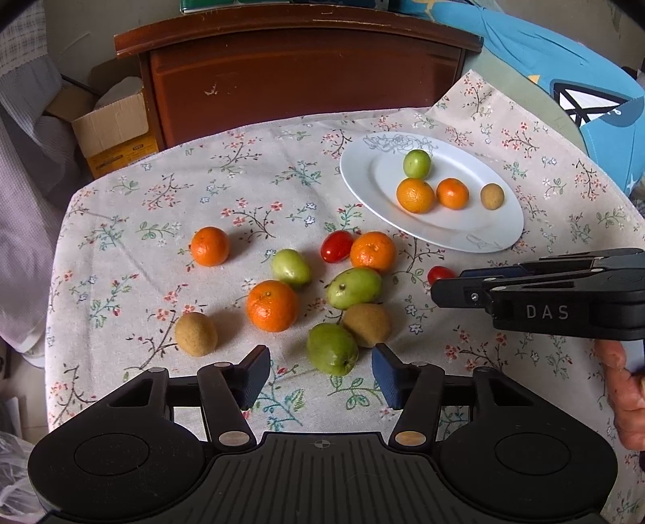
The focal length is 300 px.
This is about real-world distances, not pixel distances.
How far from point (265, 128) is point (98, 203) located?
21.5 centimetres

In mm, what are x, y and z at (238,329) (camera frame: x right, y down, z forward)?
(-56, 33, 190)

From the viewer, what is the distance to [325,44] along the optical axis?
0.28m

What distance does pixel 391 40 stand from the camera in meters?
0.29

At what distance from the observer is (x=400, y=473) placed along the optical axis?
0.05 metres

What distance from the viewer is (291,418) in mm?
157

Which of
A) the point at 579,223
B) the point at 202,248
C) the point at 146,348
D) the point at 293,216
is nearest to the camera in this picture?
the point at 146,348

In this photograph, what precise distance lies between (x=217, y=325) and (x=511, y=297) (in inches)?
6.83

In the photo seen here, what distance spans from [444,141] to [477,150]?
0.176 feet

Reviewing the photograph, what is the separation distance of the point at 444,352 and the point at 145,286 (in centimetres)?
22.3

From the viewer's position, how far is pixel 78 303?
0.18 metres

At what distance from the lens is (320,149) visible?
32.3 cm

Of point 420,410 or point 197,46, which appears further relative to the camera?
point 197,46

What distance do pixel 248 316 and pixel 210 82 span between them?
0.27m

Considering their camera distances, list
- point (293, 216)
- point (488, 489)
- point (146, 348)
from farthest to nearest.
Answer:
point (293, 216), point (146, 348), point (488, 489)

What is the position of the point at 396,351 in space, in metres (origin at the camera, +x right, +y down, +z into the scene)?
(0.046, 0.046, 0.185)

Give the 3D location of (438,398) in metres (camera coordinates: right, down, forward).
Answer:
(0.033, 0.034, 0.077)

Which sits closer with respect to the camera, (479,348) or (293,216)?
(479,348)

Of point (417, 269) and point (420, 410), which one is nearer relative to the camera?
point (420, 410)

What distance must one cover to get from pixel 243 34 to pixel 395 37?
7.72 inches

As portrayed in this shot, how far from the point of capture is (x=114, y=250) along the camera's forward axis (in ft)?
0.72

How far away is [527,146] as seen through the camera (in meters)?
0.32

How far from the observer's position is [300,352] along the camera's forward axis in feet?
0.60
